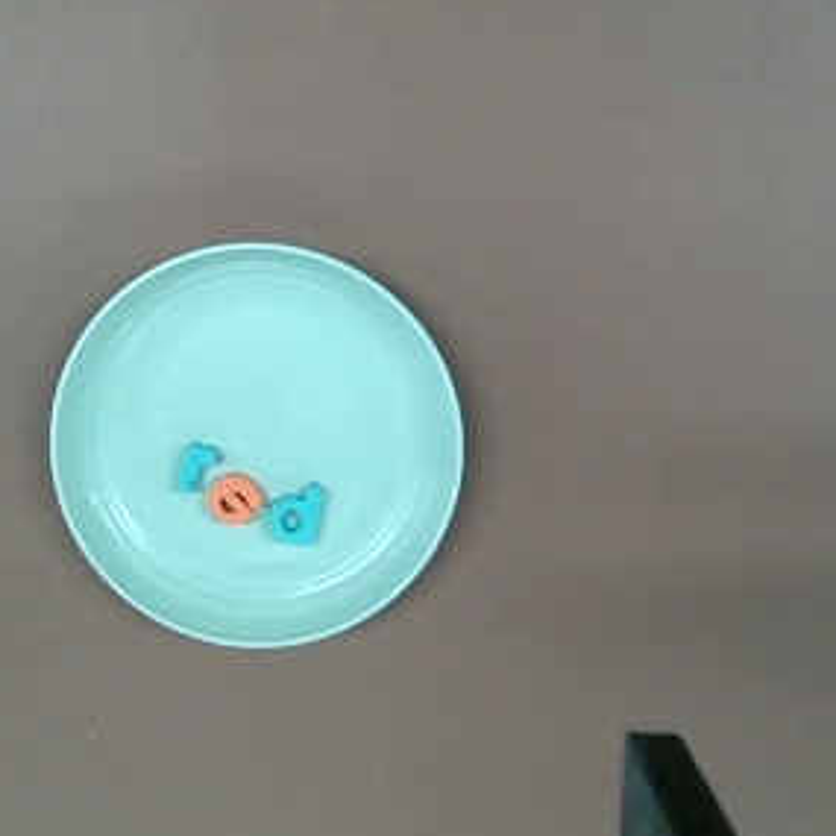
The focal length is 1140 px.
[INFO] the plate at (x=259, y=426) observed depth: 564 millimetres.
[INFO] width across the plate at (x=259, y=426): 199 millimetres.
